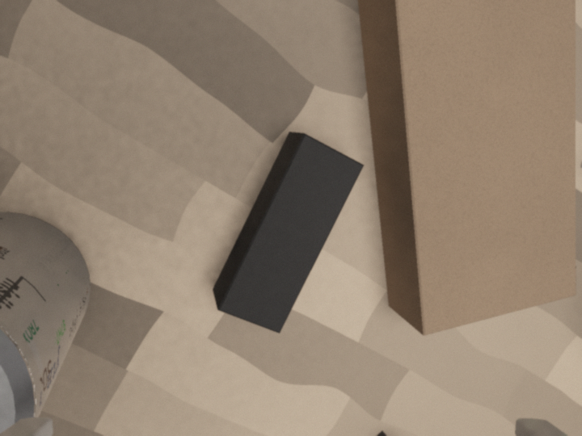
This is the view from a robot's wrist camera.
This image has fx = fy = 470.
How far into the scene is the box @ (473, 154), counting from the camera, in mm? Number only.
230

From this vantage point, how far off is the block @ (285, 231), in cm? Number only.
23

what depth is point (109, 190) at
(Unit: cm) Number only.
23

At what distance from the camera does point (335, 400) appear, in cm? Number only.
29

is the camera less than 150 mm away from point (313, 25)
No.

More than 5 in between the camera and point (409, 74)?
Yes.

